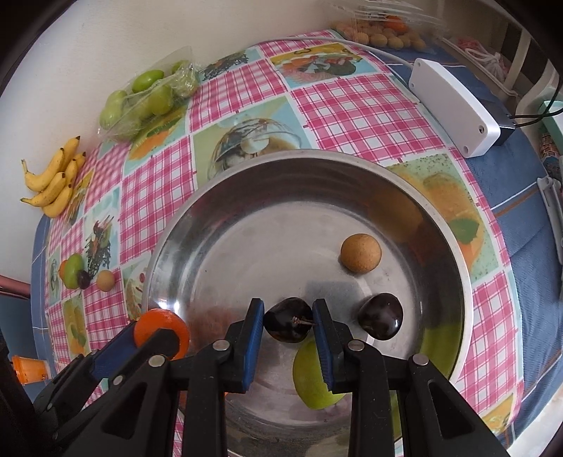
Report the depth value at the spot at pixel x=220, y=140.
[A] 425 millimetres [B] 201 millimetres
[B] 201 millimetres
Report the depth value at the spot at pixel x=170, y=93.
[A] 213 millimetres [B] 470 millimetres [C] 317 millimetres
[A] 213 millimetres
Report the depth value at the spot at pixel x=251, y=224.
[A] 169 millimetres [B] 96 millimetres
[A] 169 millimetres
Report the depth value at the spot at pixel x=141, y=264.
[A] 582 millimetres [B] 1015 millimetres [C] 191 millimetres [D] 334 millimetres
[C] 191 millimetres
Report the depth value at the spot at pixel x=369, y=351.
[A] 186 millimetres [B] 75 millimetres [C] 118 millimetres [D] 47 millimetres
[B] 75 millimetres
